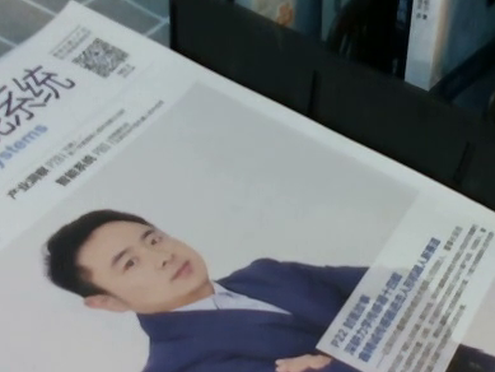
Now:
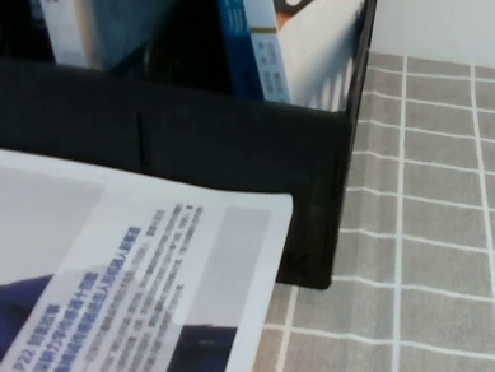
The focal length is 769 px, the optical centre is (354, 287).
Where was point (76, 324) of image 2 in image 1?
[380, 318]
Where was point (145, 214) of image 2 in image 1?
[446, 228]
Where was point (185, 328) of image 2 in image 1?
[460, 346]
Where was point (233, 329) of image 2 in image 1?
out of view
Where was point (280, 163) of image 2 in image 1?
out of view
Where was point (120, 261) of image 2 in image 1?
[420, 269]
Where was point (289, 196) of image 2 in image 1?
out of view
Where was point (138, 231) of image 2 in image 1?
[438, 243]
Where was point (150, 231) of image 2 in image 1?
[448, 245]
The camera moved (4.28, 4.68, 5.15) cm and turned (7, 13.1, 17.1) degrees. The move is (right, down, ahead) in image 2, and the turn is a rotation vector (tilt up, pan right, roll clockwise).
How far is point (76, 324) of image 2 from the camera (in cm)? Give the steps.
In image 1: (380, 318)
Lens distortion: small
Corrected for the turn = (380, 318) rotated by (-7, -13.1, -17.1) degrees = (227, 431)
Disparity in x = 227 - 76 = 151 px
Pixels from centre = 227 - 354 = -127 px
Depth = (focal length * move right - pixels from centre * move ahead) / disparity = (769 * 4.28 - (-127) * 5.15) / 151 = (3291.32 - (-654.05)) / 151 = 3945.37 / 151 = 26.1 cm
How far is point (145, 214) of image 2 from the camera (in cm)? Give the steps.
In image 1: (446, 228)
Lens distortion: small
Corrected for the turn = (446, 228) rotated by (-7, -13.1, -17.1) degrees = (264, 323)
Disparity in x = 264 - 145 = 119 px
Pixels from centre = 264 - 354 = -90 px
Depth = (focal length * move right - pixels from centre * move ahead) / disparity = (769 * 4.28 - (-90) * 5.15) / 119 = (3291.32 - (-463.5)) / 119 = 3754.82 / 119 = 31.6 cm
